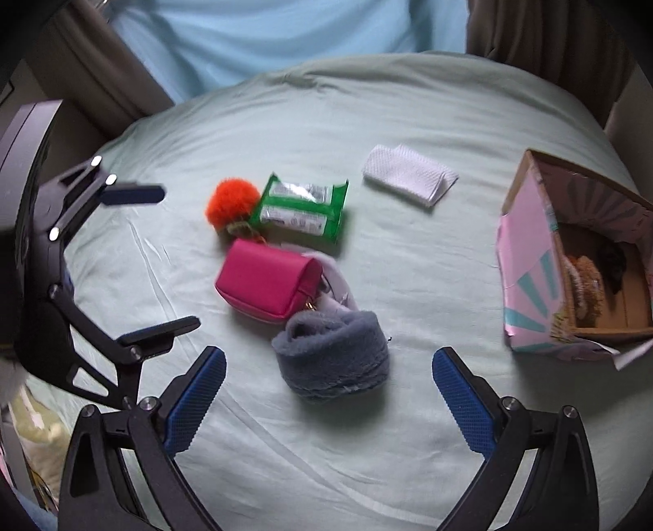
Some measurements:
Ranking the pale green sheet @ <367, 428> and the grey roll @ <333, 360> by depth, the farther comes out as the pale green sheet.
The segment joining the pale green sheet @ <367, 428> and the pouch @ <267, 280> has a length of 15.4 centimeters.
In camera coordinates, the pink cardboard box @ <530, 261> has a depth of 15.4 centimeters.
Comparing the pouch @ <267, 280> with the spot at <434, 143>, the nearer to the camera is the pouch @ <267, 280>.
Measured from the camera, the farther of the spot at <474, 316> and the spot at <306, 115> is the spot at <306, 115>.
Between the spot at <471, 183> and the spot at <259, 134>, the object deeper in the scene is the spot at <259, 134>.
